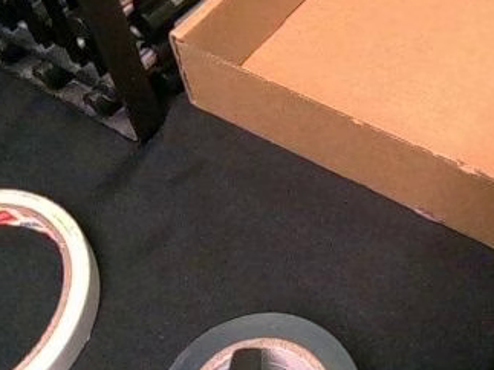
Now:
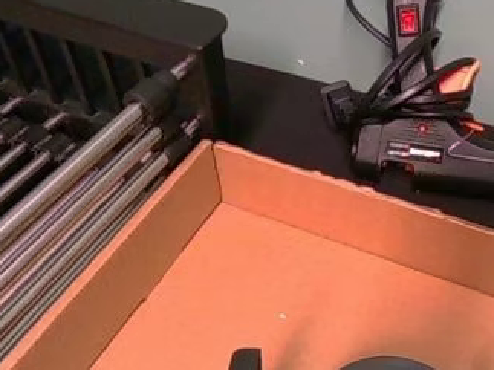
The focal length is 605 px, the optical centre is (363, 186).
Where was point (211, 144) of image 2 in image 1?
out of view
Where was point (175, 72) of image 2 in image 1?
out of view
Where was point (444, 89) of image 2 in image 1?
out of view
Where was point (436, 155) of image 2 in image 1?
out of view
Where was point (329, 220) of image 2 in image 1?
out of view
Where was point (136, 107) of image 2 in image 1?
out of view
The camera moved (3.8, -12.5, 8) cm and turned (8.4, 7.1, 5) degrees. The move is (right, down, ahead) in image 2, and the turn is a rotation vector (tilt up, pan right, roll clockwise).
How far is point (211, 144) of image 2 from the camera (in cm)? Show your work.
Same point in image 1: out of view, so can't triangulate
Depth ≈ 28.6 cm
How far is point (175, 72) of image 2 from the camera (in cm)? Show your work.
Same point in image 1: out of view, so can't triangulate
Depth ≈ 25.4 cm
